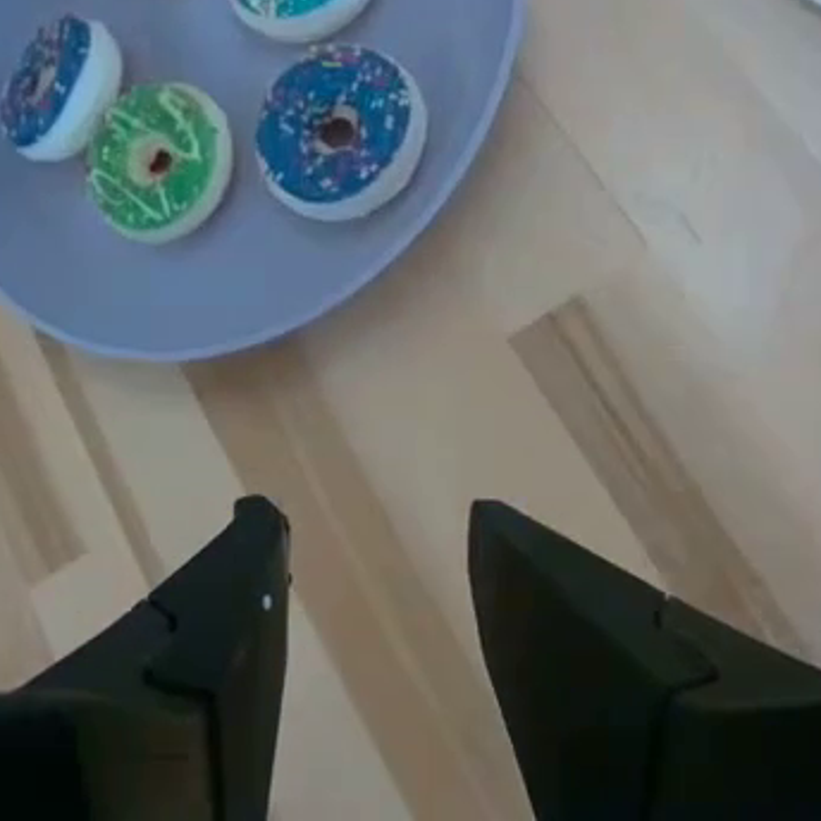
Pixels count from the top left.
To pick up the blue-iced donut at (x=342, y=115), how wide is it across (cm)? No need to be exact.
=> 5
In this picture, how far from the camera is the purple plate at (x=184, y=299) (cm)? No need to be exact.
=> 23
What is the Euclidean distance between the purple plate at (x=184, y=299) and the blue-iced donut at (x=342, y=115) (cm)? No need to be exact.
=> 7
What is the distance between the camera and the blue-iced donut at (x=342, y=115) (cm)? No need to be exact.
=> 22
